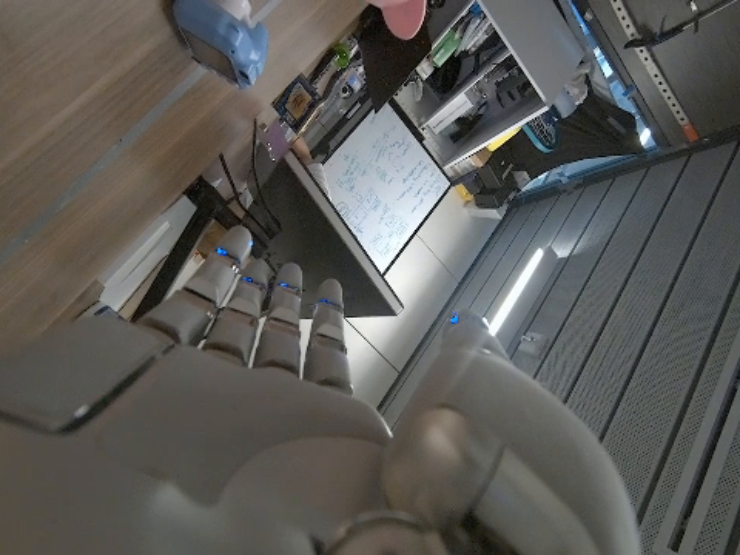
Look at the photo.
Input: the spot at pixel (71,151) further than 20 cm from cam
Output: yep
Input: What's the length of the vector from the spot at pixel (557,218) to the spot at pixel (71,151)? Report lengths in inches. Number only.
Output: 117.1
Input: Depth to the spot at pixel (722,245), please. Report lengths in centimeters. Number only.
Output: 164.6
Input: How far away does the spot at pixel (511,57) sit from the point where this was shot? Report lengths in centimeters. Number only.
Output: 220.0
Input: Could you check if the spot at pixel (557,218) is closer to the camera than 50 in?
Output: nope
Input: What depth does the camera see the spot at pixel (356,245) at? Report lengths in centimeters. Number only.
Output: 68.0
